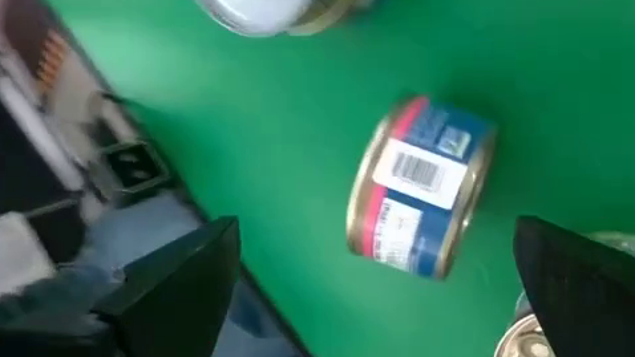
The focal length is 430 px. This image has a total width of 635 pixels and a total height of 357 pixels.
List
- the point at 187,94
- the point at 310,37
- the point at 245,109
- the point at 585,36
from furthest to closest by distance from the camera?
the point at 187,94, the point at 245,109, the point at 310,37, the point at 585,36

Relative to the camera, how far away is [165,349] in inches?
2.90

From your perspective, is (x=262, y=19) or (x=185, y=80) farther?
(x=185, y=80)

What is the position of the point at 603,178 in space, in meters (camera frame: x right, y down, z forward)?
(0.136, 0.000, 0.196)

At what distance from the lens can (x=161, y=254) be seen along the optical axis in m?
0.083

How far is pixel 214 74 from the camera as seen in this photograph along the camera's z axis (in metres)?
0.326

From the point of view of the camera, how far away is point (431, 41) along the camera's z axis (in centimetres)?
22.4

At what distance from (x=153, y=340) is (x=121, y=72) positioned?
0.376 metres

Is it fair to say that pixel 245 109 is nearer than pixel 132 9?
Yes

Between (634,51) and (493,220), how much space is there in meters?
0.106

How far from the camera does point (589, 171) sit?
199 millimetres

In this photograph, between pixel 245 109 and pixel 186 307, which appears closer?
pixel 186 307

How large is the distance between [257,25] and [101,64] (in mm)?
273

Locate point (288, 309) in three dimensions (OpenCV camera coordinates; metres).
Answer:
(-0.023, 0.107, 0.362)

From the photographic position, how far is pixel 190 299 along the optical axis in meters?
0.081

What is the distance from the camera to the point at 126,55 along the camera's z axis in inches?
15.00

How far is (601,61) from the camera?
182mm

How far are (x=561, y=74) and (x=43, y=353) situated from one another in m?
0.214

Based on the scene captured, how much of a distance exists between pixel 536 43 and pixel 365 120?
0.103m

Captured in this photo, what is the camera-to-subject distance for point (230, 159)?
13.60 inches

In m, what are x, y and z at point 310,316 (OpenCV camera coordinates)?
(-0.005, 0.109, 0.348)

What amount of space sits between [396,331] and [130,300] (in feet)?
0.865

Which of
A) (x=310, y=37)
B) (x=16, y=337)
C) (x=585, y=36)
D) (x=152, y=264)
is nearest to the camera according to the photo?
(x=16, y=337)
